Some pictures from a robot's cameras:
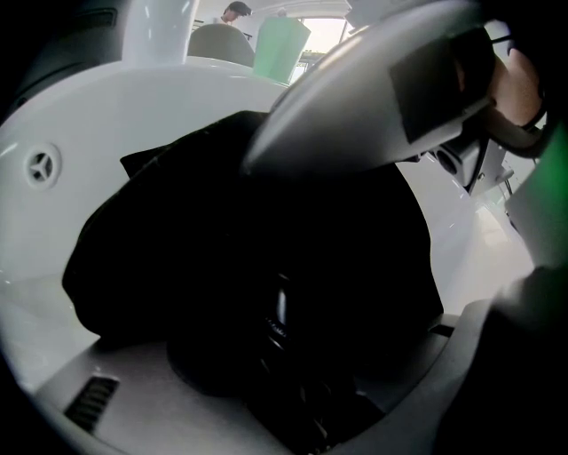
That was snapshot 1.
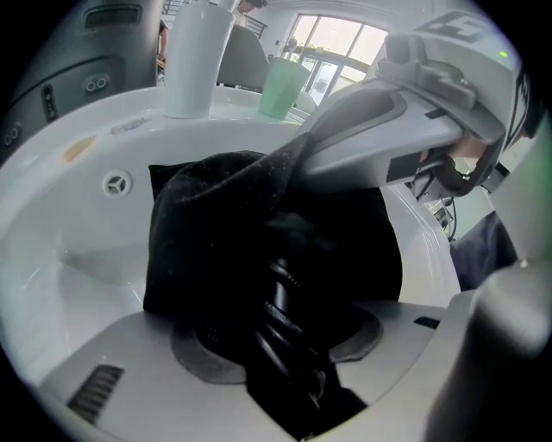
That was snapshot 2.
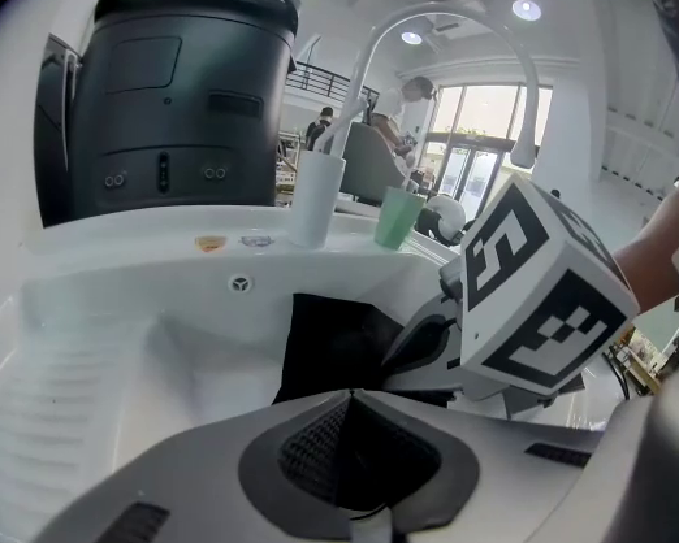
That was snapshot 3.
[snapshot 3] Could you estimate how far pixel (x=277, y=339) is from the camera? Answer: The depth of pixel (x=277, y=339) is 25.0 centimeters.
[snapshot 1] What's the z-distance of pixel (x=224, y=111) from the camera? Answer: The distance from the camera to pixel (x=224, y=111) is 8.9 centimeters.
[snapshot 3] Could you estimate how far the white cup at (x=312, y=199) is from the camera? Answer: The white cup at (x=312, y=199) sits 22.1 centimeters from the camera.
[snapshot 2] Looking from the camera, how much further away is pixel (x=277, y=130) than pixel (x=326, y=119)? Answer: The depth of pixel (x=277, y=130) minus the depth of pixel (x=326, y=119) comes out to 11.6 centimeters.
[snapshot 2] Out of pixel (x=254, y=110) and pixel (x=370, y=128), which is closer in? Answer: Depth-wise, of pixel (x=254, y=110) and pixel (x=370, y=128), the nearer is pixel (x=370, y=128).
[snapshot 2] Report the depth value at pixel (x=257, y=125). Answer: The camera sees pixel (x=257, y=125) at a depth of 15.1 centimeters.
